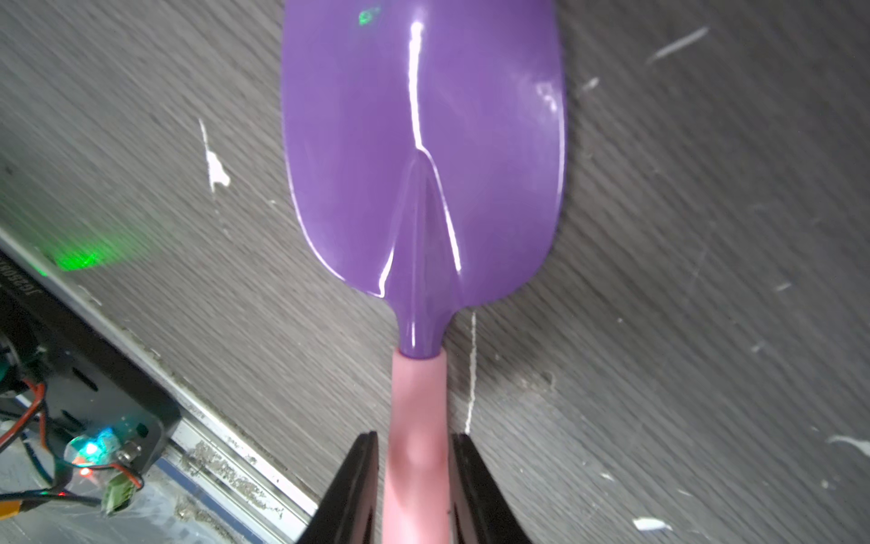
Q: how far forward must the claw go to be level with the purple-bladed small shovel at pixel <424, 141>
Tell me briefly.
A: About 0.8 inches along the axis.
Q: sideways + vertical offset from gripper axis to the purple-bladed small shovel at pixel <424, 141>
Tell me briefly.
A: About 0.0 inches right and 3.2 inches up.
